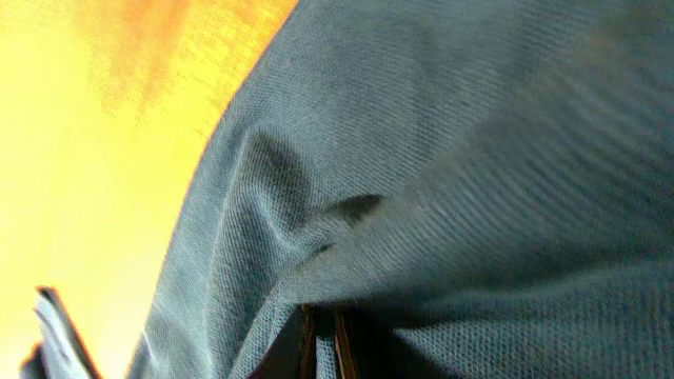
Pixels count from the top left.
The Euclidean distance from the gripper fingertips to the cloth located at x=432, y=187 is 4 cm.
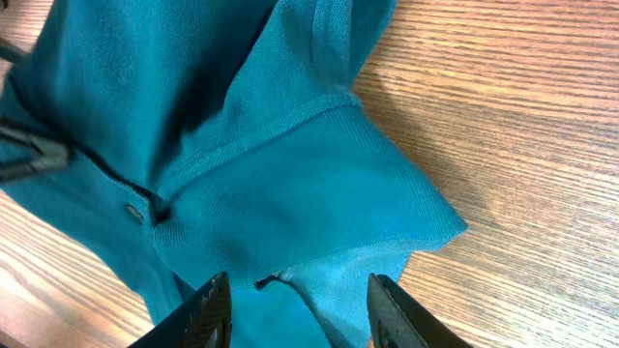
The Euclidean distance from the gripper fingertips to the garment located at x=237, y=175 is 9 cm.
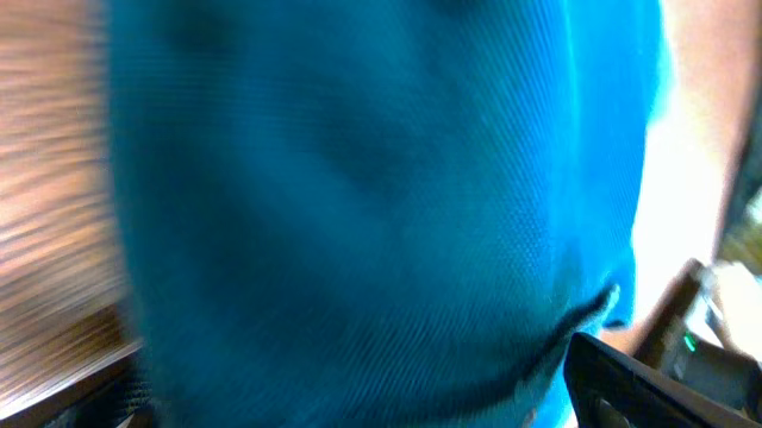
The Euclidean distance from the gripper fingertips to the garment located at x=376, y=150 is 5 cm.
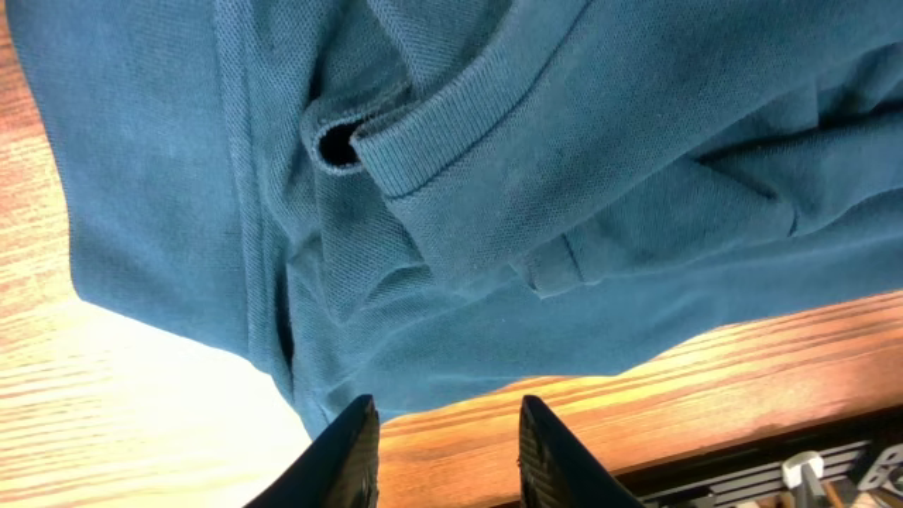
The Euclidean distance from the gripper fingertips to the garment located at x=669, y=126 is 13 cm.
